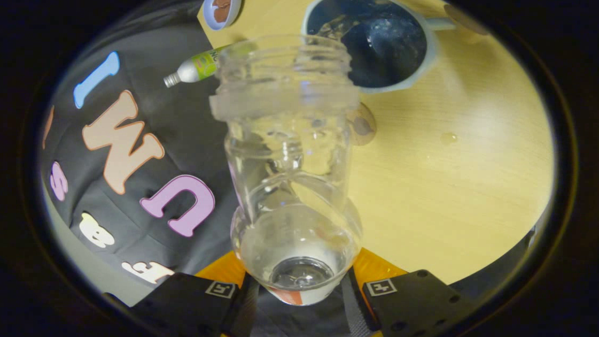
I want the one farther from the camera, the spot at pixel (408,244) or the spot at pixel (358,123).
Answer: the spot at pixel (408,244)
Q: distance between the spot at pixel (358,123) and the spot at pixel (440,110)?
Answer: 13.2 centimetres
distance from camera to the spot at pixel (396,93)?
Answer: 16.4 centimetres
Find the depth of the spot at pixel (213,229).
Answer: 69.5 centimetres
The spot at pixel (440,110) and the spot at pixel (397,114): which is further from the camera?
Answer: the spot at pixel (397,114)
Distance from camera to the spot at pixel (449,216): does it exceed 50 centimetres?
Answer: no
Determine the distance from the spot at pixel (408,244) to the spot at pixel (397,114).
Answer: 38.2 centimetres
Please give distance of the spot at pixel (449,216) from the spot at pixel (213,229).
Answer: 84.8 centimetres
